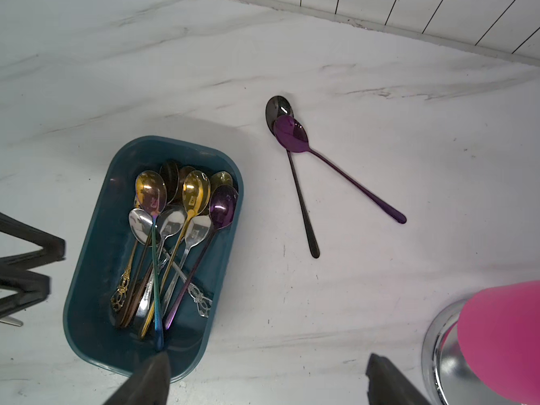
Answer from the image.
The purple spoon at (222, 204) sits 252 millimetres from the gripper's fingertips.
